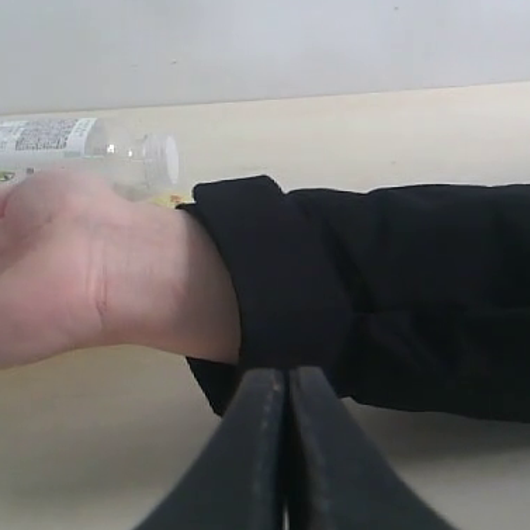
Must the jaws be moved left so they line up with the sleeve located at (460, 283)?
No
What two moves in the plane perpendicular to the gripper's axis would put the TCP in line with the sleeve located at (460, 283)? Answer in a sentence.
Aligning the claw with the sleeve located at (460, 283) in the end effector's frame takes 2.9 in to the right and 1.8 in down.
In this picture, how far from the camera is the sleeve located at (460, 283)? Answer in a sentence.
The sleeve located at (460, 283) sits 11.0 in from the camera.
